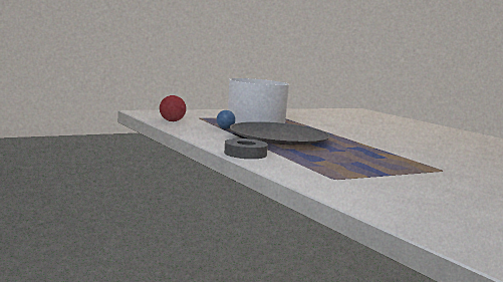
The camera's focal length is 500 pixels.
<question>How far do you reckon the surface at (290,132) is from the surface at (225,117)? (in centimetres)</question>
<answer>14cm.</answer>
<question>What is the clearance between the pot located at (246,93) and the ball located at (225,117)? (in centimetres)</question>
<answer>4cm.</answer>
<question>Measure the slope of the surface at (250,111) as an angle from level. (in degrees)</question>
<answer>89°.</answer>
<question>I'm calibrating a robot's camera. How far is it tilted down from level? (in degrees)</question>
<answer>11°.</answer>
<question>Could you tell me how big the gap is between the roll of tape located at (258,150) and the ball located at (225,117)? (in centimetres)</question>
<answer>17cm.</answer>
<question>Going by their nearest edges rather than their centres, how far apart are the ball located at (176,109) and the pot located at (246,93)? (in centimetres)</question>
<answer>10cm.</answer>
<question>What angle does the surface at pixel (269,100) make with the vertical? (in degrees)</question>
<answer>1°.</answer>
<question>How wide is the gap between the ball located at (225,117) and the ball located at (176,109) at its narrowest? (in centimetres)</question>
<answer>8cm.</answer>
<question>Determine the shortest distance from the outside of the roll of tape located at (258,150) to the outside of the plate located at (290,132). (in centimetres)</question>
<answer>4cm.</answer>
